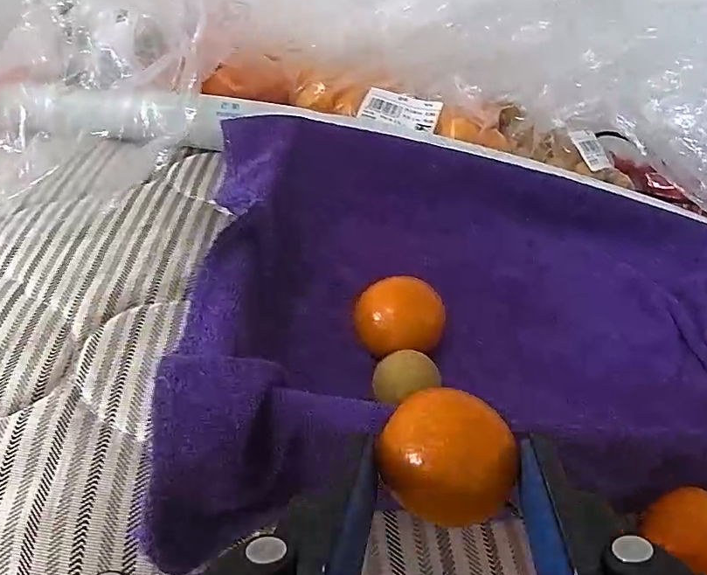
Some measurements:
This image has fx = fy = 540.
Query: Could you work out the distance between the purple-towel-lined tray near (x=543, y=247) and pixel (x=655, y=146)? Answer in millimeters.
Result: Best guess: 171 millimeters.
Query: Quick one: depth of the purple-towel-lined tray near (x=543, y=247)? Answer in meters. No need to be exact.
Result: Its depth is about 0.30 meters.
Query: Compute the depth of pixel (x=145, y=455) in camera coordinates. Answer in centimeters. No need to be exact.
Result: Roughly 16 centimeters from the viewpoint.
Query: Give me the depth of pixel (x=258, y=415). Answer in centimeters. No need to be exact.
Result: Somewhere near 13 centimeters.
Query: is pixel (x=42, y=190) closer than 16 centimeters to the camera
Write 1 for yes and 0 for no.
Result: 0
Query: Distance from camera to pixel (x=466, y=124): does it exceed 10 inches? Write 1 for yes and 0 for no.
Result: 1
